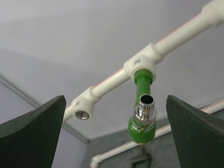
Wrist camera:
How far are the fingers' ends from the green faucet at pixel (x=142, y=122)? Roughly is fine. -> 0.05 m
